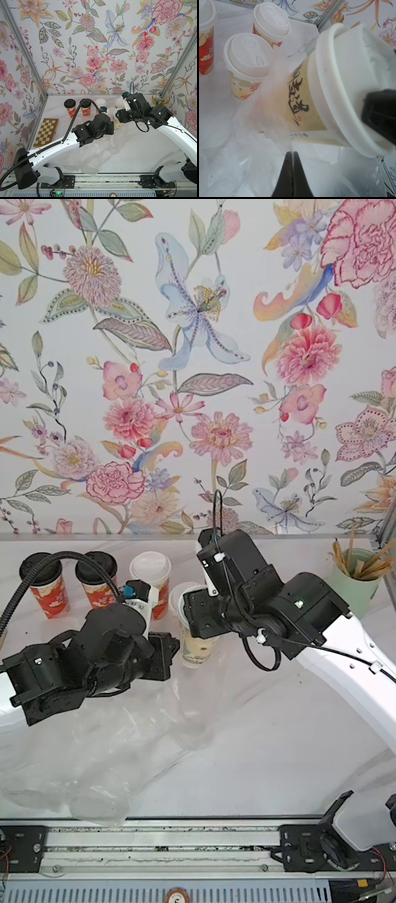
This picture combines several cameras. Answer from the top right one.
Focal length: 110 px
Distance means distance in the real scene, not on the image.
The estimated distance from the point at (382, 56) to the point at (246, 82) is 18.7 cm.
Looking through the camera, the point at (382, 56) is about 7.7 cm away.
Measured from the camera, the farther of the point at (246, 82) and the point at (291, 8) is the point at (291, 8).
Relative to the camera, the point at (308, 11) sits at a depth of 61.1 cm.
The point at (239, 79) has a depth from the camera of 18.8 cm.
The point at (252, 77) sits 17.7 cm from the camera.
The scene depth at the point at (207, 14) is 16.8 cm.
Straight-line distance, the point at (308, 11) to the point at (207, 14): 58.9 cm.
